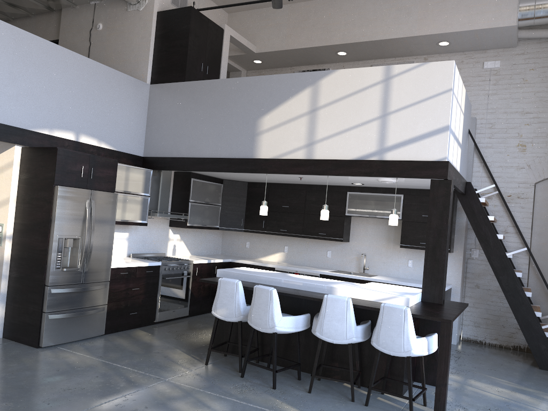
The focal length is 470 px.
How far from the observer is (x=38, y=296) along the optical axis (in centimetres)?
515

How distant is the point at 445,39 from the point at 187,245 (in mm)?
5339

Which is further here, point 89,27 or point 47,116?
point 89,27

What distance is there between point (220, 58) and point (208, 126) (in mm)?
1643

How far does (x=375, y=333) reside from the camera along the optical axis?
4256mm

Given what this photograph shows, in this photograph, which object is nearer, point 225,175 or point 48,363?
point 48,363

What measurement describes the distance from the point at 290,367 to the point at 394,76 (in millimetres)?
3394

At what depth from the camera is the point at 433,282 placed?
5079 millimetres

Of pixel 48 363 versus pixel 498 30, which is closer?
pixel 48 363

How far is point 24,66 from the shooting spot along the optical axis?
540cm

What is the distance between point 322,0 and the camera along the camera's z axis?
26.3 ft

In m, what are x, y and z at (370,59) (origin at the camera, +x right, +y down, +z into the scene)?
(1.71, -2.72, 8.42)

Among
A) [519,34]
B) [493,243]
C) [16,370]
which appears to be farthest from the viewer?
[519,34]

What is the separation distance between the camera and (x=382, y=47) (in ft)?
25.6

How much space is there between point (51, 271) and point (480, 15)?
6.61m

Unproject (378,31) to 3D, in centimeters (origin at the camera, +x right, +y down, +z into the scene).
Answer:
(165, -288, 752)

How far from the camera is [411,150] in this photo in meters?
5.28

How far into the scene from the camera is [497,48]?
7.44 meters

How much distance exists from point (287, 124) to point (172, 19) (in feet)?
8.82

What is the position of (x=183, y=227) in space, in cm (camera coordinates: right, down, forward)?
(-146, 23, 765)

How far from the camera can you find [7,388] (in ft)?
13.0

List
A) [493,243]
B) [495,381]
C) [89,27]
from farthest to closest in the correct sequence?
[89,27]
[493,243]
[495,381]

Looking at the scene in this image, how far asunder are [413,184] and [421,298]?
203 centimetres
